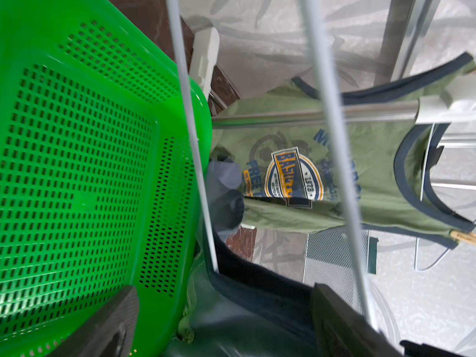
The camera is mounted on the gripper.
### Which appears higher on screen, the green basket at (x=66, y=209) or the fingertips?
the green basket at (x=66, y=209)

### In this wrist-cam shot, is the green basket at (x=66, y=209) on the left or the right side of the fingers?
left

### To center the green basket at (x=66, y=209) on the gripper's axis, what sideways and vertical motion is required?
left by 0.20 meters, down by 0.06 meters

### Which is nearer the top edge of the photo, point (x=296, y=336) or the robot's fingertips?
the robot's fingertips

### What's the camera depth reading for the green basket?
about 0.26 meters

